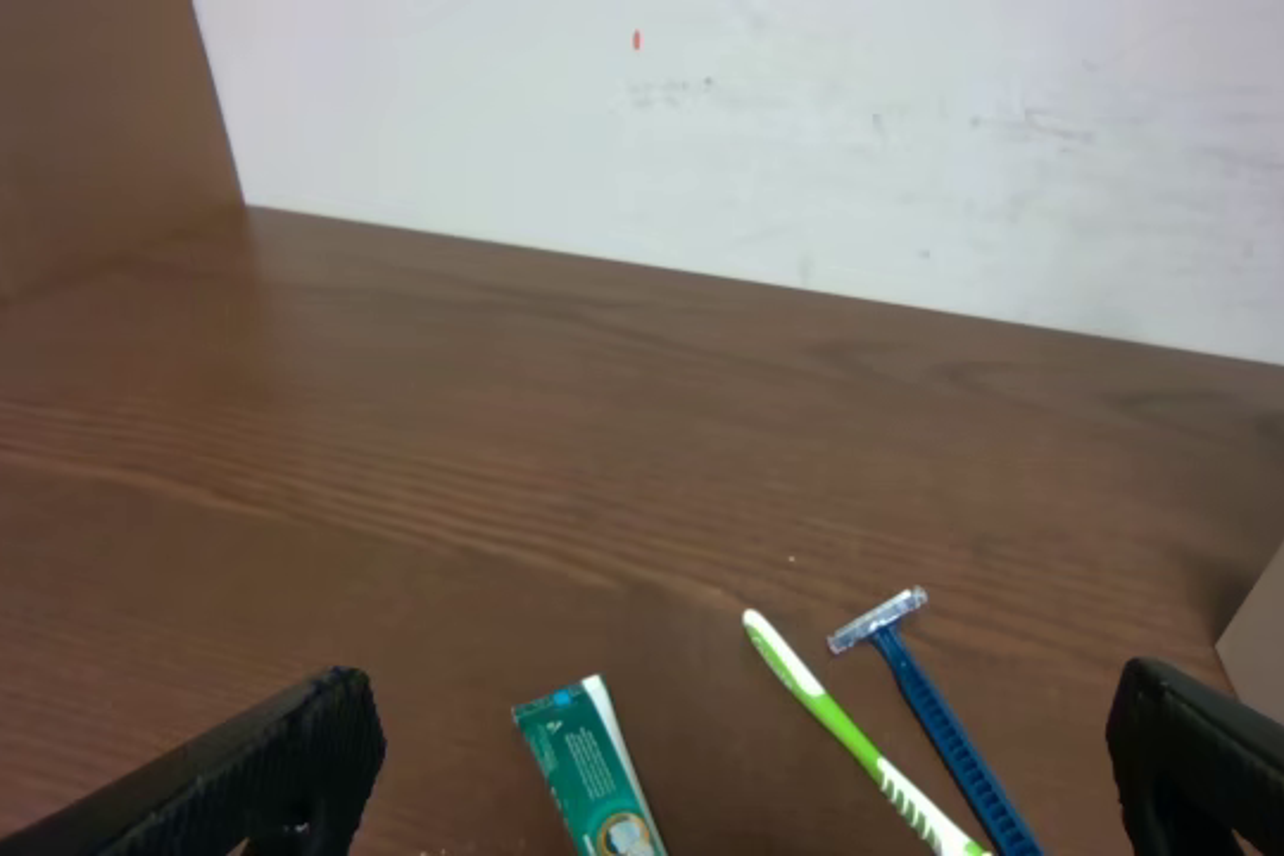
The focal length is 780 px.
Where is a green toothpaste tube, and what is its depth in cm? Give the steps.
Pixel: (569, 726)
Edges: (555, 794), (630, 764)
Apparent size = √((630 − 555)² + (794 − 764)²) = 81 px
True size ≈ 2.5 cm
Depth = focal length × true size / apparent size = 780 × 2.5 / 81 = 24.1 cm
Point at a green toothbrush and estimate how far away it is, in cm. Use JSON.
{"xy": [928, 821], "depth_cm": 24.5}
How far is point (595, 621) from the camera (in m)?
0.317
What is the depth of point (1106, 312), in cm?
57.8
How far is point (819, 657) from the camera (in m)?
0.310
